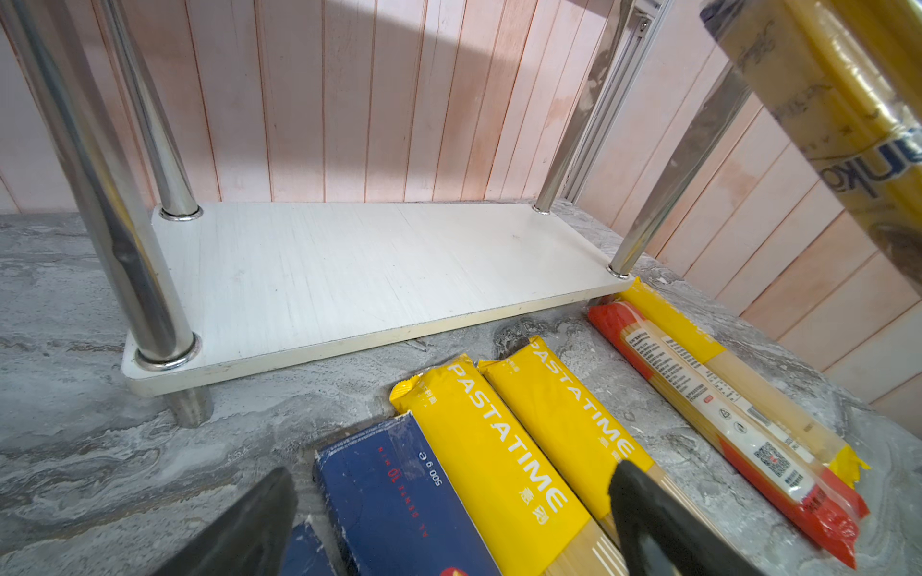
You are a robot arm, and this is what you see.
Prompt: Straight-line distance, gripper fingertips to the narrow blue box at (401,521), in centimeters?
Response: approx 12 cm

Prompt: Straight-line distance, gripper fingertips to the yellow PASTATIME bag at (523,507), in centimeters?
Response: approx 15 cm

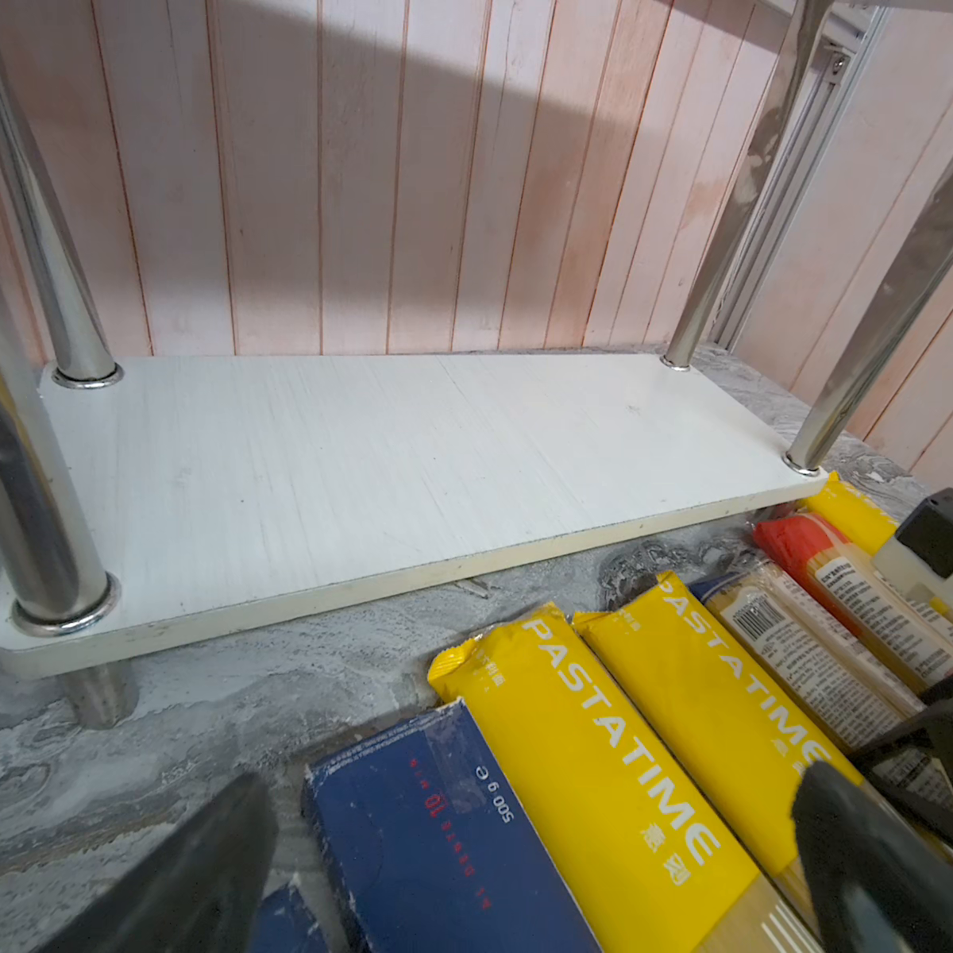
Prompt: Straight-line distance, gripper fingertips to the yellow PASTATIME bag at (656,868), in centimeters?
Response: approx 16 cm

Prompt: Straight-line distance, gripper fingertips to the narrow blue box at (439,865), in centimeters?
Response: approx 12 cm

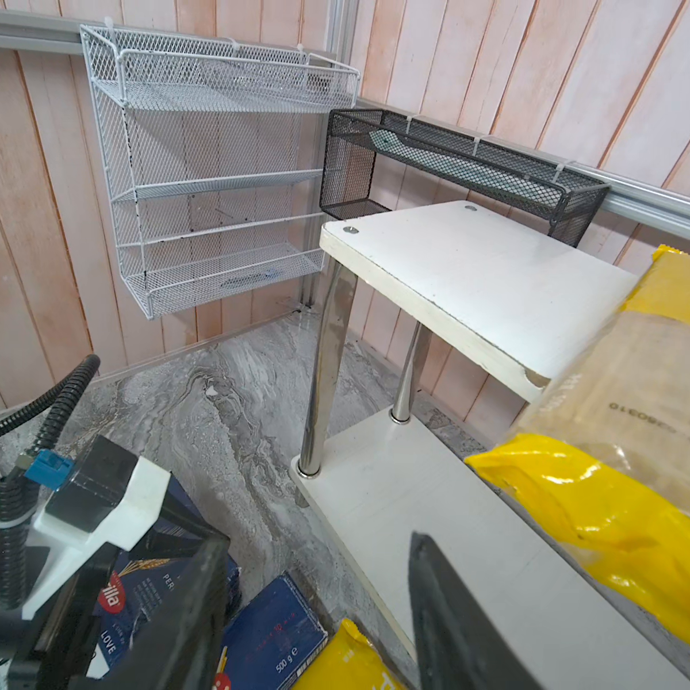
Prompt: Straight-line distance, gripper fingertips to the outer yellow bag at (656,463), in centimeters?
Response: approx 10 cm

